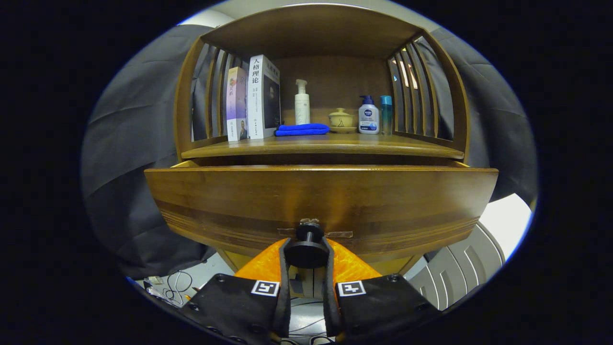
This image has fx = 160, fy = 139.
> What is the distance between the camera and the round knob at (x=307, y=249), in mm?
about 112 mm
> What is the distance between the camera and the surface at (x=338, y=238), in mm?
about 151 mm
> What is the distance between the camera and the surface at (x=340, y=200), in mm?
about 134 mm
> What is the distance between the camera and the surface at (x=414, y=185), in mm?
about 119 mm
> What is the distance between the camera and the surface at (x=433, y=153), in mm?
about 187 mm
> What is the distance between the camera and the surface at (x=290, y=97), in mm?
about 482 mm
